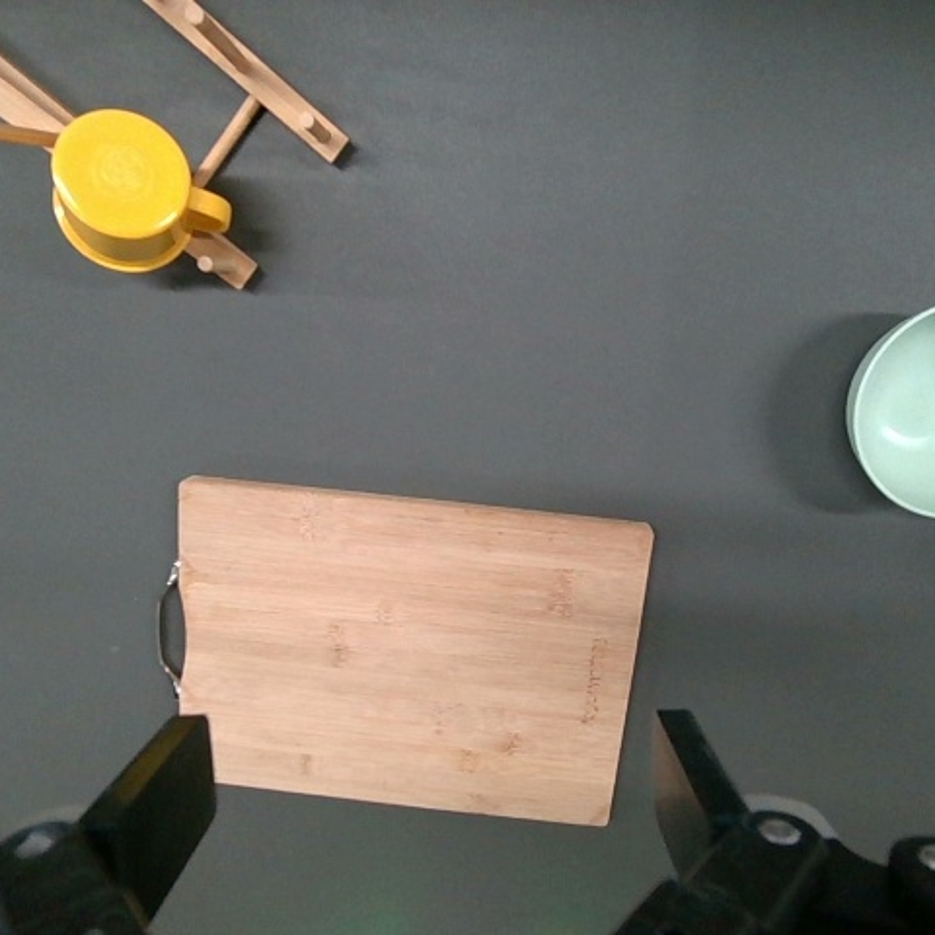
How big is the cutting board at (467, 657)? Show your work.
Physical span: about 32.3 cm
Edge pixels: (188, 628), (630, 675)
Span in the image = sqrt((630 - 188)^2 + (675 - 628)^2) = 444 px
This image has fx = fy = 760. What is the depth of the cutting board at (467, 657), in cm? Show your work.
Distance from the camera = focal length * physical span / span in the image = 760 * 32.3 / 444 = 55.3 cm
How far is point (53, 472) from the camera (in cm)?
54.1
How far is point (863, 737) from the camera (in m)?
0.559
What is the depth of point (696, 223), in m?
0.486
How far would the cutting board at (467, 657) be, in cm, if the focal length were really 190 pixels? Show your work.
Distance from the camera = focal length * physical span / span in the image = 190 * 32.3 / 444 = 13.8 cm
